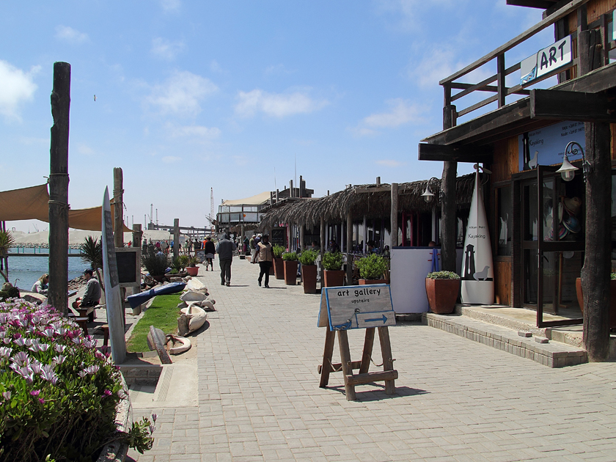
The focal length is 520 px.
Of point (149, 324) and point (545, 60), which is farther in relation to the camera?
point (149, 324)

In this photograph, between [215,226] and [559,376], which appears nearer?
[559,376]

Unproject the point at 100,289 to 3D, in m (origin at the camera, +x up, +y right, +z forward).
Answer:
(-1.14, -4.06, 10.33)

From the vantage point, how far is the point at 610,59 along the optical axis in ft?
24.4

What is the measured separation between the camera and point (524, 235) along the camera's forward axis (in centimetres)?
868

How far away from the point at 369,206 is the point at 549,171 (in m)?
6.87

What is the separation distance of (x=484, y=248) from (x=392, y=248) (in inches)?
64.3

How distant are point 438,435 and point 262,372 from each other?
247cm

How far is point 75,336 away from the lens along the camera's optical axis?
3.73 metres

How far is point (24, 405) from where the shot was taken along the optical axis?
2.35 m

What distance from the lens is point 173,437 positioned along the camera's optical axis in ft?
13.0

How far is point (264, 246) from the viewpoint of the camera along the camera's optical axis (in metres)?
16.1

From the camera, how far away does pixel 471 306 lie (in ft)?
29.9

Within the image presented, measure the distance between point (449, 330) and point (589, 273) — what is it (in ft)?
9.19

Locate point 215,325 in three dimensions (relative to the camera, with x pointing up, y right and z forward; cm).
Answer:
(-164, -160, 914)

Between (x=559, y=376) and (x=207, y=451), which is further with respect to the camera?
(x=559, y=376)

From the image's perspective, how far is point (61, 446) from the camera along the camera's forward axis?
272 cm

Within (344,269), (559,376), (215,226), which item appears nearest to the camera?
(559,376)

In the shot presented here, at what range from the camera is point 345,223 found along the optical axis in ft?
67.6

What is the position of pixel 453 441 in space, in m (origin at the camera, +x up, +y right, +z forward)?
(-1.56, 1.08, 3.84)

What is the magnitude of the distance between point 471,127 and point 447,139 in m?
0.85

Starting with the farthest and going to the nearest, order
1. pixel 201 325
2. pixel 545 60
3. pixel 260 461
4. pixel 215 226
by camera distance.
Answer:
pixel 215 226 → pixel 201 325 → pixel 545 60 → pixel 260 461

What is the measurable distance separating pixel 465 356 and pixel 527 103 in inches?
130
